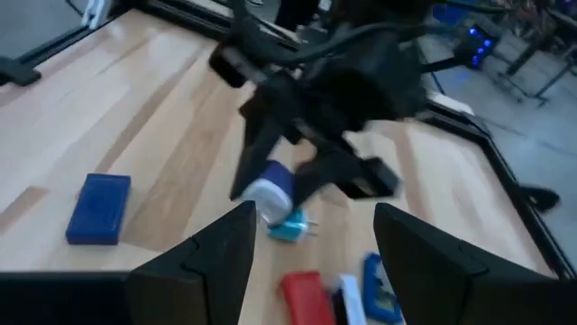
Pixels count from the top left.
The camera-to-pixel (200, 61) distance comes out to 47.0 centimetres.
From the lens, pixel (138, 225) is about 25.9 centimetres away.
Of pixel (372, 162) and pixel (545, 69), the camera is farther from pixel (545, 69).
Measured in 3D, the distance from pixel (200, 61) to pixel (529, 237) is 58.8 centimetres.
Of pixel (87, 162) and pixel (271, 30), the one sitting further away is pixel (271, 30).
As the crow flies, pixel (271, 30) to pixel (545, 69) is 551.2 centimetres.
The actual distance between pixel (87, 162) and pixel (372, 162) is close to 26.8 centimetres.
